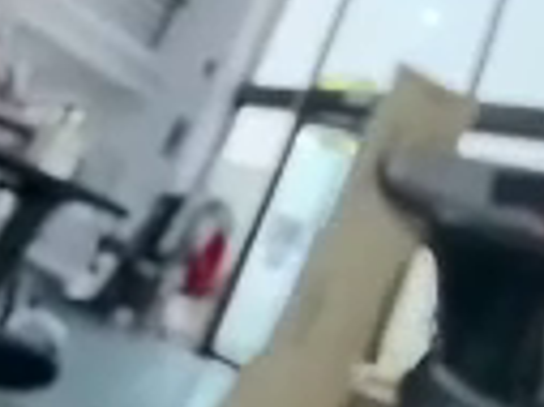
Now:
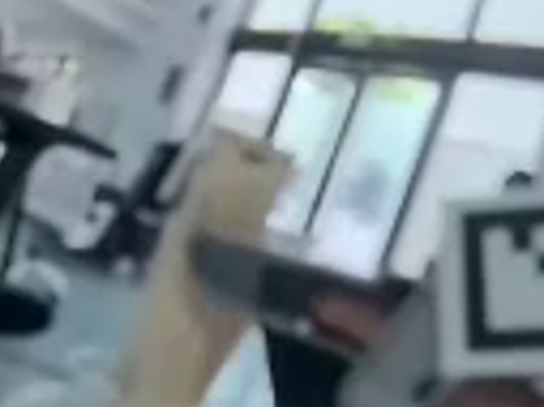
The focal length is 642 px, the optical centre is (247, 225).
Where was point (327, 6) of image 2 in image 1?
[331, 64]
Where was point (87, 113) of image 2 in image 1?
[92, 165]
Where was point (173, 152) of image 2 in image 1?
[175, 204]
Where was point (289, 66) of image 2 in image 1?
[292, 122]
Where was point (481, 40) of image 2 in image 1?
[483, 100]
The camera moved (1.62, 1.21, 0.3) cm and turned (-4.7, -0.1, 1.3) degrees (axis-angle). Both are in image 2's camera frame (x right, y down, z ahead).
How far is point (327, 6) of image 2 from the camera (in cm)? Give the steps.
Same point in image 1: (331, 64)
Lens distortion: too large to triangulate
Depth by eye ≈ 543.8 cm
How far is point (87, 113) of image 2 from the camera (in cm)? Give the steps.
Same point in image 1: (92, 165)
Lens distortion: small
Without the rotation = (92, 165) rotated by (4.7, 0.1, -1.3) degrees = (90, 115)
Shift in x = 90 - 87 = 3 px, too small to triangulate
Depth by eye ≈ 644.5 cm
